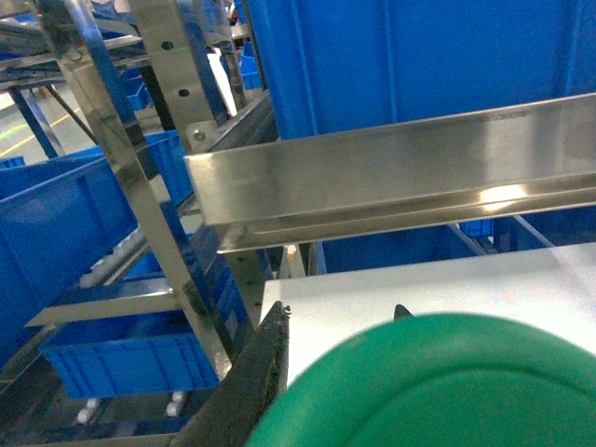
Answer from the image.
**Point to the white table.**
(373, 285)

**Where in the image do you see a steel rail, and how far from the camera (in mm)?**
(392, 176), 327 mm

